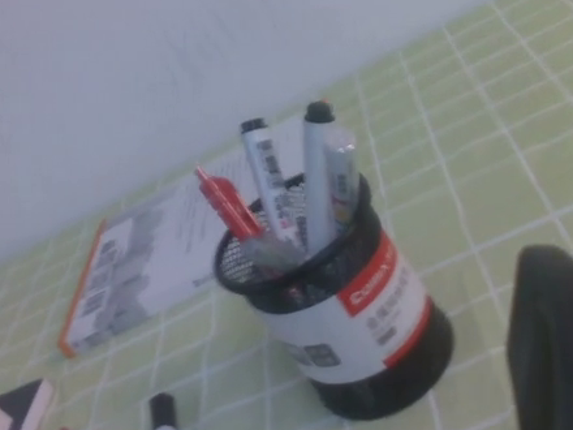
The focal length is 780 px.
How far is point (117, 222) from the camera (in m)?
0.76
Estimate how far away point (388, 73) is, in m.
0.73
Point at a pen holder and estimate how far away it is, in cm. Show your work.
Pixel: (363, 331)
Opposite edges: (281, 341), (410, 265)
Apparent size = √((410 − 281)² + (341 − 265)²) = 150 px
Actual size ≈ 7.4 cm
Depth = focal length × actual size / apparent size = 780 × 7.4 / 150 = 38.5 cm
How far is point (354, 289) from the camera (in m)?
0.36
